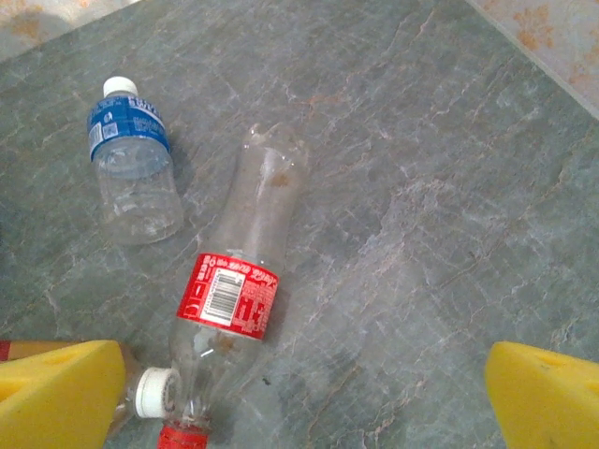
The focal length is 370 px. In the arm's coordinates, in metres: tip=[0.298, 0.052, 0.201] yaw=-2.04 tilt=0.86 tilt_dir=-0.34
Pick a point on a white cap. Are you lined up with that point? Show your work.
White cap: pixel (154, 391)
Going straight down, the gripper lands at: (342, 369)
Error right in the picture ≈ -0.117 m
Error up in the picture ≈ -0.013 m
Picture right, in the arm's axes = (cos(yaw), sin(yaw)) = (cos(-2.04), sin(-2.04)) = (-0.452, -0.892)
Picture up, in the arm's axes = (-sin(yaw), cos(yaw)) = (0.892, -0.452)
Move = error right × picture right + error up × picture up = -0.117 × (-0.452, -0.892) + (-0.013) × (0.892, -0.452) = (0.041, 0.110) m
New position = tip + move = (0.298, 0.052) + (0.041, 0.110) = (0.339, 0.162) m
Distance to move = √(0.041² + 0.110²) = 0.117 m
Lined up (within 0.02 m)? 0.117 ≥ 0.02, so no
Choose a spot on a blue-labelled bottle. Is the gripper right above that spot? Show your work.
Blue-labelled bottle: pixel (136, 159)
Going straight down, the gripper lands at: (342, 369)
Error right in the picture ≈ -0.155 m
Error up in the picture ≈ 0.156 m
Picture right, in the arm's axes = (cos(yaw), sin(yaw)) = (cos(-2.04), sin(-2.04)) = (-0.452, -0.892)
Picture up, in the arm's axes = (-sin(yaw), cos(yaw)) = (0.892, -0.452)
Move = error right × picture right + error up × picture up = -0.155 × (-0.452, -0.892) + 0.156 × (0.892, -0.452) = (0.209, 0.068) m
New position = tip + move = (0.298, 0.052) + (0.209, 0.068) = (0.507, 0.120) m
Distance to move = √(0.209² + 0.068²) = 0.220 m
Lined up (within 0.02 m)? 0.220 ≥ 0.02, so no
